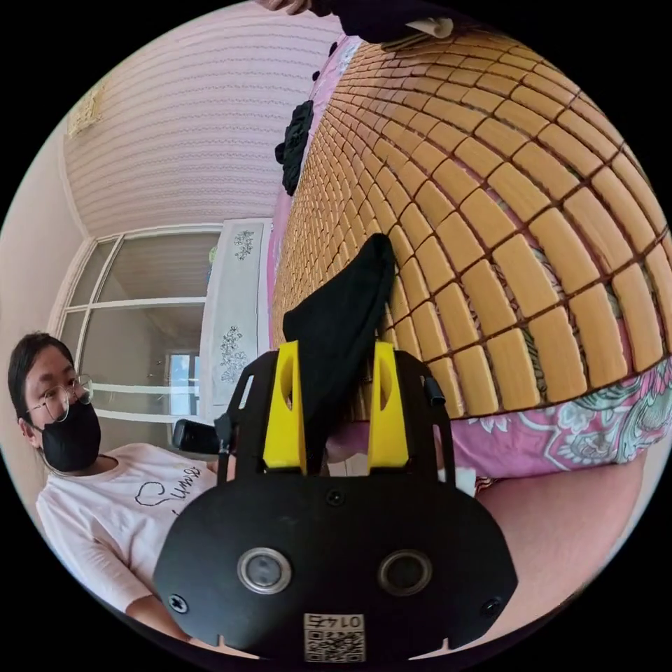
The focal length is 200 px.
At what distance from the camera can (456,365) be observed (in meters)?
0.09

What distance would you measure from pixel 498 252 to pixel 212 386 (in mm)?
1326

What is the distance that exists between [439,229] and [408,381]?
9.0cm

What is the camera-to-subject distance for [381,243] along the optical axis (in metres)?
0.14

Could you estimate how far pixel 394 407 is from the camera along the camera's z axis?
7.5 centimetres

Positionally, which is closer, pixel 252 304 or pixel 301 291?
pixel 301 291

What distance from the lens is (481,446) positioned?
0.08m

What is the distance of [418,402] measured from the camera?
0.08 m

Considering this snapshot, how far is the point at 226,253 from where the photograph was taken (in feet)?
4.48

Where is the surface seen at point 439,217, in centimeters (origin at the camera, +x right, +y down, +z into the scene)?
(6.4, -7.5, 9.4)

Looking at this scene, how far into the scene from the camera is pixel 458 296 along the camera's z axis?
0.295ft

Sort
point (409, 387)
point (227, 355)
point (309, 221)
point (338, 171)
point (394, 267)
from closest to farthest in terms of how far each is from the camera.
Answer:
point (409, 387)
point (394, 267)
point (338, 171)
point (309, 221)
point (227, 355)

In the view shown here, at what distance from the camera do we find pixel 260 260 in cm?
141.0

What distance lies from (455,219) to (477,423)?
0.362 ft

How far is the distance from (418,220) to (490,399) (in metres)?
0.12

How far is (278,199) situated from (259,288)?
71.5 cm

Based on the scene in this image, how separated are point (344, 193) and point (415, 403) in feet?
0.91

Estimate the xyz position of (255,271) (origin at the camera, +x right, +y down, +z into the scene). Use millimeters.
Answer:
(-598, -542, 1369)

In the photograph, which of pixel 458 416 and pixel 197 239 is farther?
pixel 197 239

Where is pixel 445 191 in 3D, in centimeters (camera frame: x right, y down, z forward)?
(6.7, -9.0, 8.5)

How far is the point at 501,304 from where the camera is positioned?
0.221ft

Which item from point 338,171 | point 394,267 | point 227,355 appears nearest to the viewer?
point 394,267

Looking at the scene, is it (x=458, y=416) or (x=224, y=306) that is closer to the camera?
(x=458, y=416)
